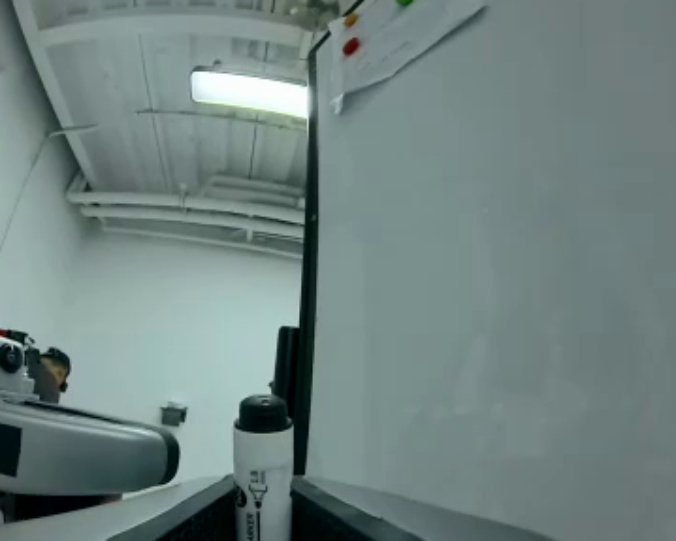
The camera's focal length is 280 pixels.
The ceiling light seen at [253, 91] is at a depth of 134 centimeters.
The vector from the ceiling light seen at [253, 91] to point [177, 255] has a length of 142 centimeters.
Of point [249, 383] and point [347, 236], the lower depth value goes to point [347, 236].
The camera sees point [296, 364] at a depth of 23 centimeters.
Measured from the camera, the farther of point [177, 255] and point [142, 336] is point [177, 255].
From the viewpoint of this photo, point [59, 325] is 150 centimeters away.
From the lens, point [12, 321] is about 101 centimeters away.
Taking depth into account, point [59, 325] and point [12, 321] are 54 centimeters apart.
